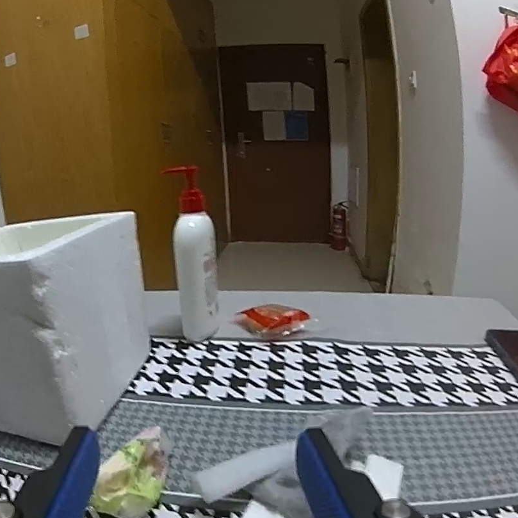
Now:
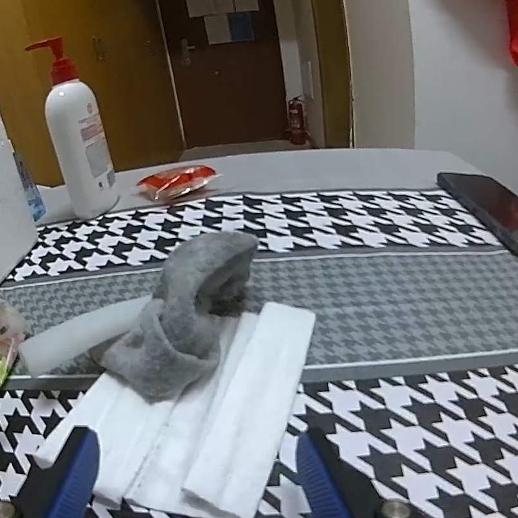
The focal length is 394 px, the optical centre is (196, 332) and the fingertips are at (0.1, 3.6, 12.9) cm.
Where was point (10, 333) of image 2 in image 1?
[165, 456]
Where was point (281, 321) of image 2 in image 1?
[381, 470]
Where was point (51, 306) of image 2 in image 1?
[184, 430]
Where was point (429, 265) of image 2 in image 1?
[477, 423]
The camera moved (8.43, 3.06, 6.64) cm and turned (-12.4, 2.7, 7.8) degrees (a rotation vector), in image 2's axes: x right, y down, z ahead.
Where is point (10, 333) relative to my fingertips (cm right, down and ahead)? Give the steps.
Same point in image 1: (165, 456)
Lens distortion: too large to triangulate
Depth by eye ≈ 21.7 cm
Right of the camera ≈ -11.2 cm
Down from the camera ≈ 0.1 cm
Offset = (right, down, depth) - fingertips = (-11.2, 0.1, 21.7) - (0.1, 3.6, 12.9) = (-11.3, -3.5, 8.8) cm
Between the fingers? no
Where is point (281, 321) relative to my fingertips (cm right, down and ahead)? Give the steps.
Same point in image 1: (381, 470)
Lens distortion: too large to triangulate
Depth by eye ≈ 19.8 cm
Right of the camera = (x - centre x) · depth / focal length = (281 - 196) · 19.8 / 394 = 4.3 cm
Down from the camera = (y - centre y) · depth / focal length = (321 - 332) · 19.8 / 394 = -0.6 cm
Offset = (right, down, depth) - fingertips = (4.3, -0.6, 19.8) - (0.1, 3.6, 12.9) = (4.2, -4.2, 6.9) cm
Between the fingers? no
